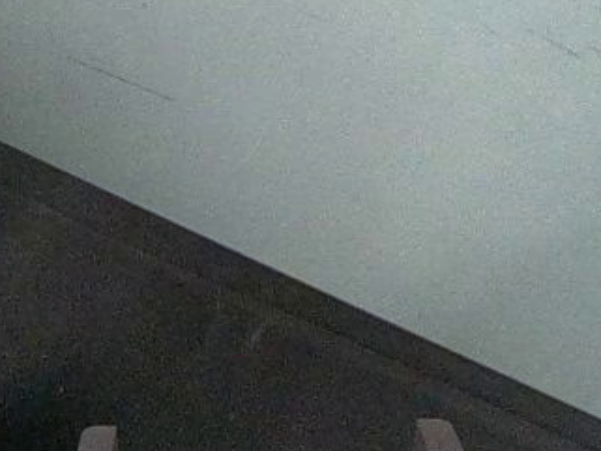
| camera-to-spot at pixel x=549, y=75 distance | 65.4 cm. |
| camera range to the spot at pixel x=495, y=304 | 75.5 cm. |
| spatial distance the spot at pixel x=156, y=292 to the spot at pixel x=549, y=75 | 42.5 cm. |
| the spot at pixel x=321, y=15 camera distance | 67.2 cm. |
